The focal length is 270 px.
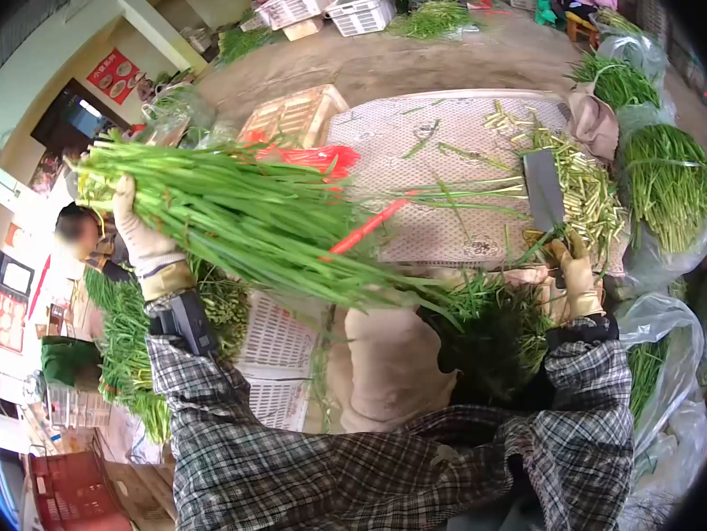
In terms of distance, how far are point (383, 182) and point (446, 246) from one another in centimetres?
20.4

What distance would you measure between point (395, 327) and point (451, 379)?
19.5 cm

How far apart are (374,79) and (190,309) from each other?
1.531 meters

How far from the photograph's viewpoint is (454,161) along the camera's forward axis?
1.742 ft

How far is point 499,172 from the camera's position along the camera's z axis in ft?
1.589

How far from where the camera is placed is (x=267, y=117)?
34.68 inches

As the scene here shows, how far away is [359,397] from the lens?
0.422m

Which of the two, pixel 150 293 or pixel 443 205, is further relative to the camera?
pixel 443 205

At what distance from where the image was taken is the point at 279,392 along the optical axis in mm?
721

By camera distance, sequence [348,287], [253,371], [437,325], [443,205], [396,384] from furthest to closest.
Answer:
[437,325] → [253,371] → [443,205] → [396,384] → [348,287]

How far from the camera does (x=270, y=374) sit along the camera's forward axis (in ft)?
2.243

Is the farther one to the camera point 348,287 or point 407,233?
point 407,233

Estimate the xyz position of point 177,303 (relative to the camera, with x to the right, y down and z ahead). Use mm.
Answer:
(-186, 40, 242)

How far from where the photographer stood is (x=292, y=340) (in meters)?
0.770

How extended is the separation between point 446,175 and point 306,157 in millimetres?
360

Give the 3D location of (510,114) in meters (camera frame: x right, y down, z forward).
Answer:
(0.402, -0.381, 0.526)

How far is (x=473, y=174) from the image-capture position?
502mm

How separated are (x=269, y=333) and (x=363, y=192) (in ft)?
1.406

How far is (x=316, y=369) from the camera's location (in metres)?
0.861

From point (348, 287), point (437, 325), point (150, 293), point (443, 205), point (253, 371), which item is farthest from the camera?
point (437, 325)

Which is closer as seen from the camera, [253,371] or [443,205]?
[443,205]

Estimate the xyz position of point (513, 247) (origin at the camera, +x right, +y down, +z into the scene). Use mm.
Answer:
(288, -33, 426)

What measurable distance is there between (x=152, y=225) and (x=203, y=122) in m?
2.017
